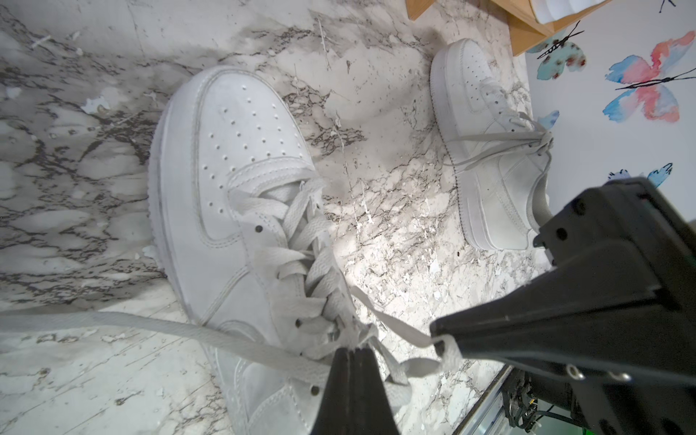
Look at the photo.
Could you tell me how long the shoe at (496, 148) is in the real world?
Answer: 265 millimeters
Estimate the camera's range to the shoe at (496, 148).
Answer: 306 millimeters
